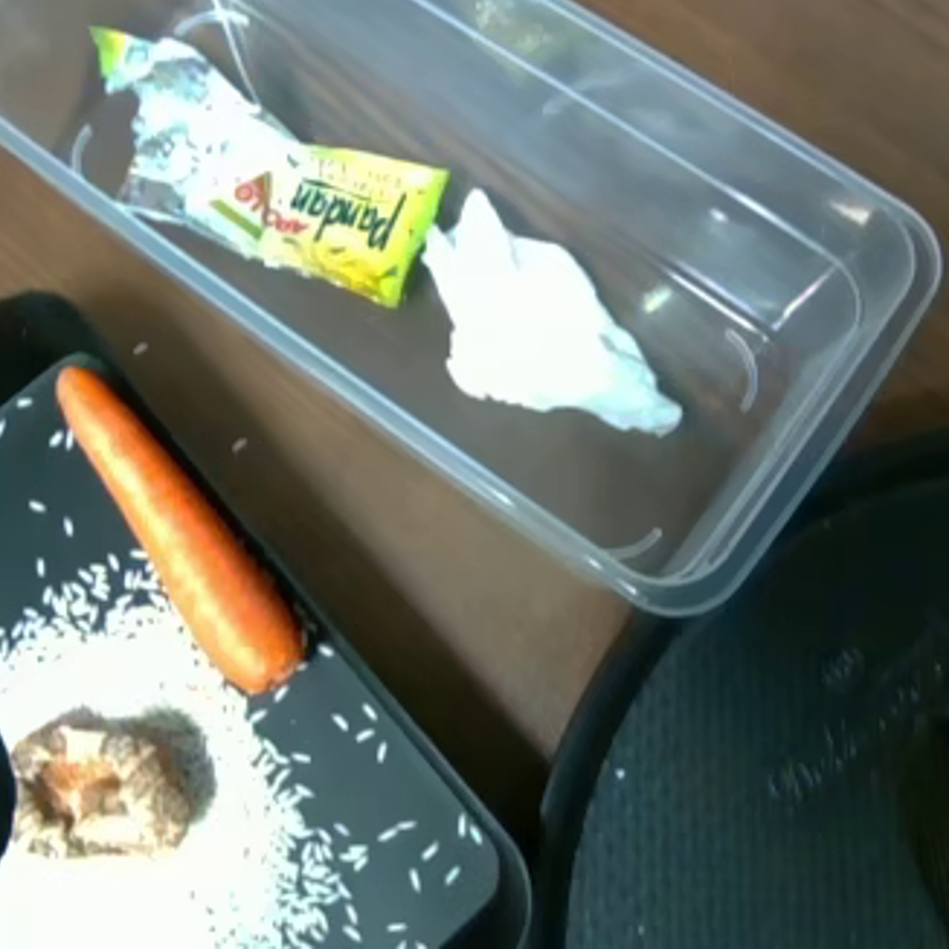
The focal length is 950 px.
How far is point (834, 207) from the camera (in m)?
0.264
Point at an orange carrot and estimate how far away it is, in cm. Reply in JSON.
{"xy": [239, 619], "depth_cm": 30.4}
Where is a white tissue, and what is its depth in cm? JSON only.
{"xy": [544, 355], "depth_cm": 31.2}
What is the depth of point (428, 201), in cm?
34.4
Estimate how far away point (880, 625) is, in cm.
31.0
